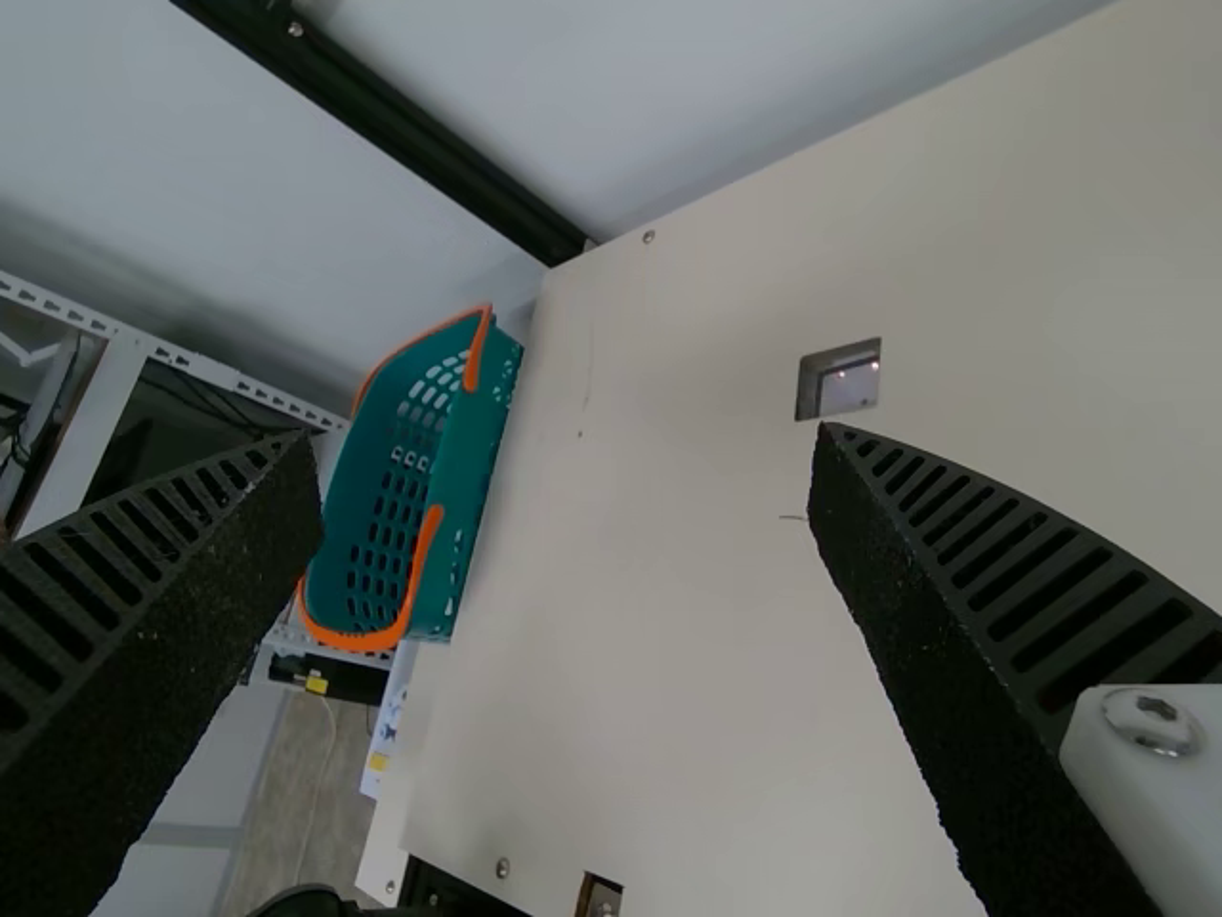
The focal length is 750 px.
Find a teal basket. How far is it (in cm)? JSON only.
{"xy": [384, 581], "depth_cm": 92.3}
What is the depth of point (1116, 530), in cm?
35.2
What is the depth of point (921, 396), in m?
0.452
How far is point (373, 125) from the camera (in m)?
0.694
